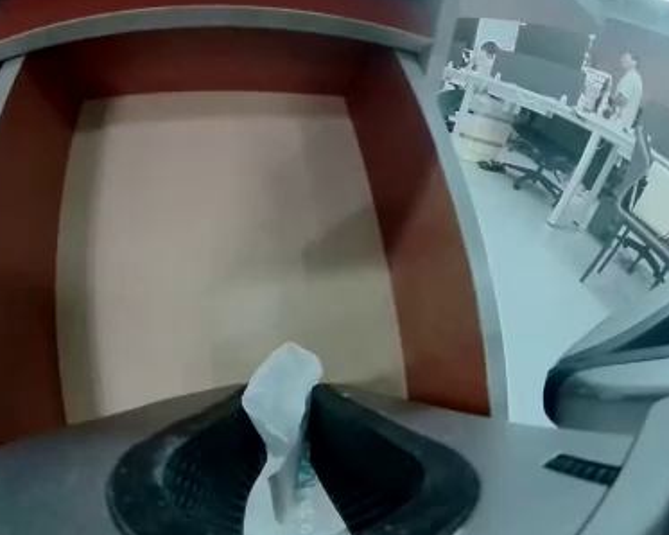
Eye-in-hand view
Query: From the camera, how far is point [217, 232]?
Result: approximately 122 millimeters
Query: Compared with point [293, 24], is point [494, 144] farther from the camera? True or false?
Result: true
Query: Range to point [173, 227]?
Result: approximately 114 millimeters
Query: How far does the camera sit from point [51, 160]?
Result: approximately 78 millimeters
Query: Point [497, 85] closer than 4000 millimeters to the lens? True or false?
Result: true
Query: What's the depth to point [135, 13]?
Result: approximately 57 millimeters
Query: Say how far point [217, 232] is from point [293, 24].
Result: approximately 100 millimeters
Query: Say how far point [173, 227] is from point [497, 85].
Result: approximately 2566 millimeters
